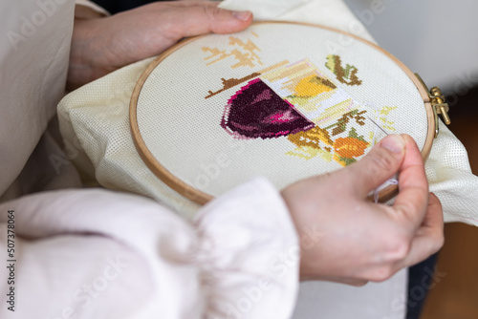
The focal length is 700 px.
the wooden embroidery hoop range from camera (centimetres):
47.5
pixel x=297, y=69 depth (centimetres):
55.9
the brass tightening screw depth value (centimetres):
53.0
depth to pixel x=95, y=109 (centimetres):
53.0
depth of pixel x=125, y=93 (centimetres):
55.1
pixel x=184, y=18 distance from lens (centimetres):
58.5
